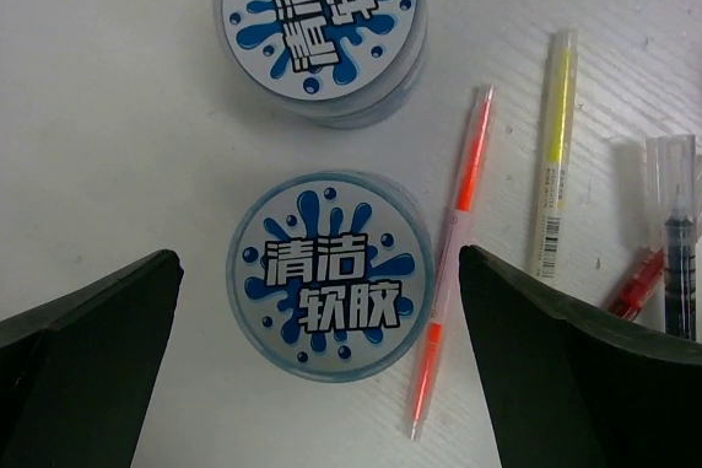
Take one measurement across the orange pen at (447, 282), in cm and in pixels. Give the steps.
Actual size ≈ 15.4 cm
Edge pixels: (414, 440), (490, 86)
Apparent size = √((490 - 414)² + (440 - 86)²) = 362 px
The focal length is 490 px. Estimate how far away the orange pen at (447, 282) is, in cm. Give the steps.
Distance = focal length × actual size / apparent size = 490 × 15.4 / 362 = 20.8 cm
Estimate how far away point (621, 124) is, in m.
0.191
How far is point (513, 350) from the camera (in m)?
0.104
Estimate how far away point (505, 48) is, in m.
0.197
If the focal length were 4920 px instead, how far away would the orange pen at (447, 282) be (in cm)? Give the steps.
Distance = focal length × actual size / apparent size = 4920 × 15.4 / 362 = 209.3 cm
